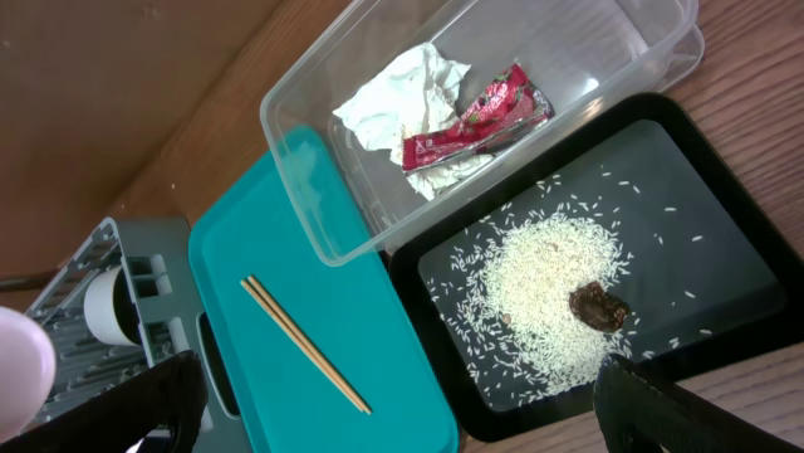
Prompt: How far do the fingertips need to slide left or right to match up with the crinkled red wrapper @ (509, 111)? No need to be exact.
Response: It's 9cm to the right.

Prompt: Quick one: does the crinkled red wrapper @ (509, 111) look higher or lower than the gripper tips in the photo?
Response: In the photo, the crinkled red wrapper @ (509, 111) appears higher than the gripper tips.

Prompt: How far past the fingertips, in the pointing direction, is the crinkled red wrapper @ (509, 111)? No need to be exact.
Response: It's 29cm.

